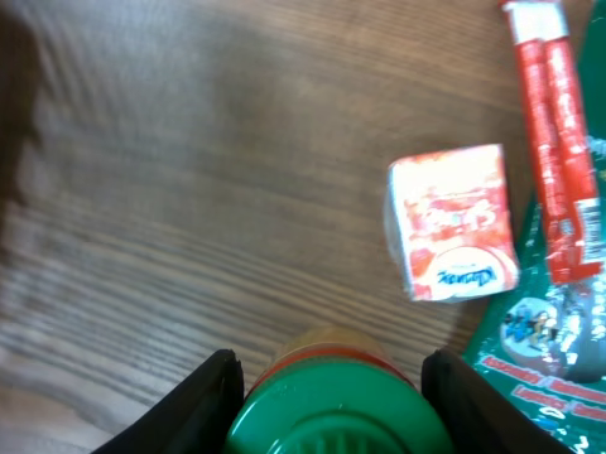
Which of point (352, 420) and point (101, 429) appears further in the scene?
point (101, 429)

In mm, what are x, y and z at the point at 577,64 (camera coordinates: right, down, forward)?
(145, -86, 203)

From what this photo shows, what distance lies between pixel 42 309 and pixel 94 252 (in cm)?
4.8

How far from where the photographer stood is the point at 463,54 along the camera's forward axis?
0.713 ft

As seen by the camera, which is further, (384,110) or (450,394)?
(384,110)

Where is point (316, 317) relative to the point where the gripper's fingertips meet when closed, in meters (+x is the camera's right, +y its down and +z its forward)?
(0.001, 0.019, 0.144)

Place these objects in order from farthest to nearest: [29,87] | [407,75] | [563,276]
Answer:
1. [29,87]
2. [407,75]
3. [563,276]

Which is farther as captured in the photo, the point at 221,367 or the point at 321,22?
the point at 321,22

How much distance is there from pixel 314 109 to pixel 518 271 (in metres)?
0.139

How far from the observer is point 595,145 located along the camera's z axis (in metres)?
0.200

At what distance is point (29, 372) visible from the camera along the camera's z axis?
0.262 m

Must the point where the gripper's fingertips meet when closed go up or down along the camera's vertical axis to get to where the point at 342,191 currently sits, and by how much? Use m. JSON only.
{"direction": "up", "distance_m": 0.054}

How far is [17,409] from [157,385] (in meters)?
0.090

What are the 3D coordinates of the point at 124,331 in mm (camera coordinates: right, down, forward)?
(-106, 62, 253)

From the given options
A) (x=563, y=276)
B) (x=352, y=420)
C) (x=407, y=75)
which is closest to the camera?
(x=352, y=420)

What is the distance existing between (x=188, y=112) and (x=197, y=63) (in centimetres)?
2.7

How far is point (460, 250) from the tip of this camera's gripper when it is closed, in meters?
0.129

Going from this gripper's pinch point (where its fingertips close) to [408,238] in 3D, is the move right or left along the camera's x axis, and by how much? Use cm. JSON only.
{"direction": "right", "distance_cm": 4.6}

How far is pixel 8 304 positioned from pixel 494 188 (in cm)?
28.5

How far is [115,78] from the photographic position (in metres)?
0.238

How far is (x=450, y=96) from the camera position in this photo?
0.722 feet

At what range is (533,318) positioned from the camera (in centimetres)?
20.7

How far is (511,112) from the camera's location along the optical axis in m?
0.217

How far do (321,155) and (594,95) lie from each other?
147 mm

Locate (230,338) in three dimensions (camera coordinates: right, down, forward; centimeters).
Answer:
(-4.2, 6.6, 24.6)

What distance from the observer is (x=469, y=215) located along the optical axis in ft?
0.651

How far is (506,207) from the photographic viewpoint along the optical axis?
0.197 m
